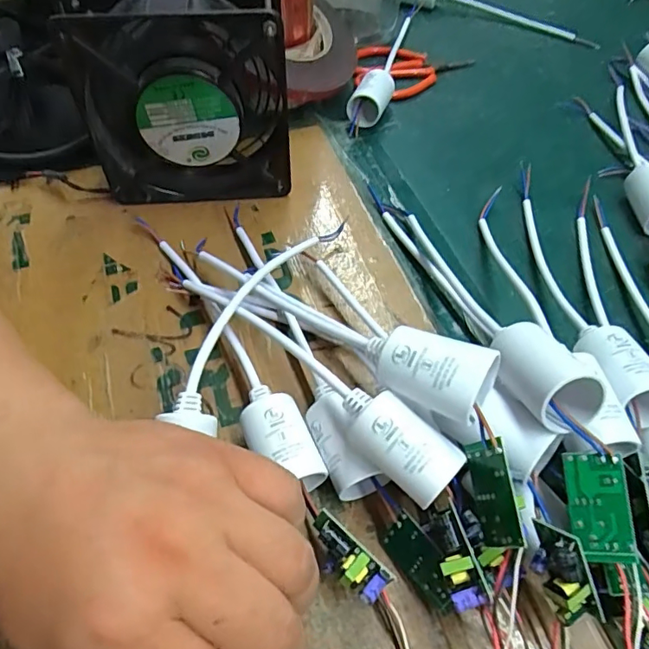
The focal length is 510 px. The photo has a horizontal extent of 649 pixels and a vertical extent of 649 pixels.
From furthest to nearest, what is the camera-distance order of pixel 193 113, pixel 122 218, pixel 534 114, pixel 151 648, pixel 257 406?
pixel 534 114
pixel 122 218
pixel 193 113
pixel 257 406
pixel 151 648

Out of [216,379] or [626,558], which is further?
[216,379]

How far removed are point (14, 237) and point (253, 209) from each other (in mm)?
155

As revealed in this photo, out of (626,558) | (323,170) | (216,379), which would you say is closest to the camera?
(626,558)

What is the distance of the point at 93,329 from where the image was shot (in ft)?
0.96

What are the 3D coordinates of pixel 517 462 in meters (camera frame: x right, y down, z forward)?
(0.075, 0.053, 0.198)

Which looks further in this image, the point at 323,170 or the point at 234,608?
the point at 323,170

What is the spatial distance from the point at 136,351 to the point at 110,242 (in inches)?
3.54

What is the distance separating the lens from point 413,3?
53.0 centimetres

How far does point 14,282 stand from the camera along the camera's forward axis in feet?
1.04

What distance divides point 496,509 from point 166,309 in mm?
207

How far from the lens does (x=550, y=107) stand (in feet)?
1.45

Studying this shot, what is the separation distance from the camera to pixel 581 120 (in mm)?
429

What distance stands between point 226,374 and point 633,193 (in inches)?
11.66

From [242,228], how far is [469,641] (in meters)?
0.26

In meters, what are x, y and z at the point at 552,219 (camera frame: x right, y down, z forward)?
(0.159, -0.073, 0.358)

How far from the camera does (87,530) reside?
0.15 metres

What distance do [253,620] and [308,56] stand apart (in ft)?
1.28

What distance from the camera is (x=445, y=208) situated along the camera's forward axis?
0.36m

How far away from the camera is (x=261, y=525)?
172 millimetres

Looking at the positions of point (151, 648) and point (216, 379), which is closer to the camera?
point (151, 648)

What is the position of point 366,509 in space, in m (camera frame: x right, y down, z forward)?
(0.019, 0.085, 0.237)

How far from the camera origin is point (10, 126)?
0.37 meters
